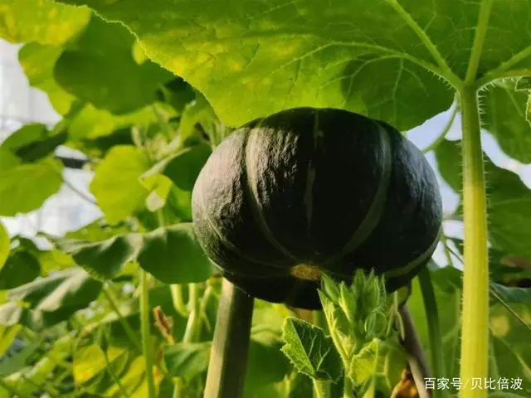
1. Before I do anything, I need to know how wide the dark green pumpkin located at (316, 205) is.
19.2 cm
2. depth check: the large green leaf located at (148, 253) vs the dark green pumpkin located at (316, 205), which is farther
the large green leaf
